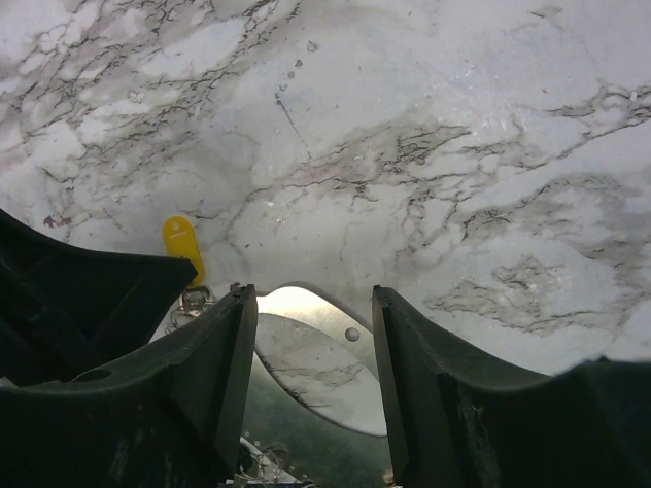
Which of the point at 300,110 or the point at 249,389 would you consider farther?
the point at 249,389

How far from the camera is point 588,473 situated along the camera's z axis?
32 millimetres

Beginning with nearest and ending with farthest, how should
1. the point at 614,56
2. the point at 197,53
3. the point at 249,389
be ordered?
the point at 614,56, the point at 197,53, the point at 249,389

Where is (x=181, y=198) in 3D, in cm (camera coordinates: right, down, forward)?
(-9.4, -3.0, 26.5)

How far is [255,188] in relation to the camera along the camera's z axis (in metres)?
0.25

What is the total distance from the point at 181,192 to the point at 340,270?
4.57 inches

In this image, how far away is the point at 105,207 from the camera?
28.0 centimetres

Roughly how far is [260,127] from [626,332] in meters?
0.24

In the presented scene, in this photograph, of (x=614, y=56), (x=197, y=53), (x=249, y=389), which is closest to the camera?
(x=614, y=56)

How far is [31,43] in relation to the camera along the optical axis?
0.907 ft

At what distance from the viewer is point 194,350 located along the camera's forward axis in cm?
8.7

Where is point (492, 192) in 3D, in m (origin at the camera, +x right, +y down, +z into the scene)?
(0.092, -0.028, 0.220)

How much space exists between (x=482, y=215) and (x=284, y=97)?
133 mm

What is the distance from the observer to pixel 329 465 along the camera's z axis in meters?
0.27

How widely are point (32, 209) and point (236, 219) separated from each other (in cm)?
16.4

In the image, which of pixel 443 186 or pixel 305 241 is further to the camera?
pixel 305 241

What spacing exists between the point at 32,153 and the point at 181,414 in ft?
0.97

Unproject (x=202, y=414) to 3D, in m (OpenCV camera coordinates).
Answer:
(-0.027, 0.037, 0.088)

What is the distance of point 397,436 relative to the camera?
0.335 feet

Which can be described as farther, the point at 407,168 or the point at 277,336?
the point at 277,336

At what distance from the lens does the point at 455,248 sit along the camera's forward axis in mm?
228

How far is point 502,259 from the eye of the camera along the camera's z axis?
8.78 inches

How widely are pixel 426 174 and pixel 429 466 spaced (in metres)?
0.18
